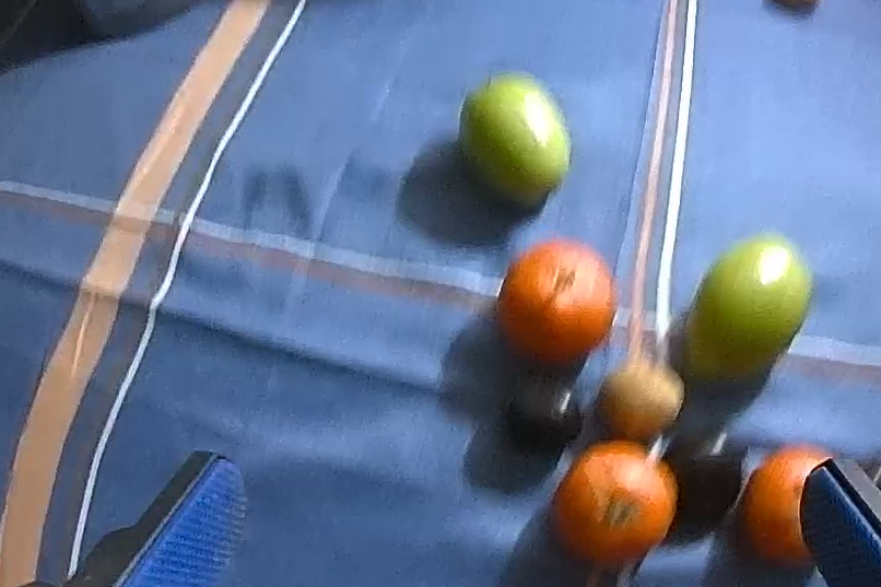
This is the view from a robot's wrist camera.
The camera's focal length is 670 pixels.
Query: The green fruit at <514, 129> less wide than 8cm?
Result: yes
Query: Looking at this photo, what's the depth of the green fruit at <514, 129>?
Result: 24.3cm
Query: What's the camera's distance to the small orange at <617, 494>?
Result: 18.6cm
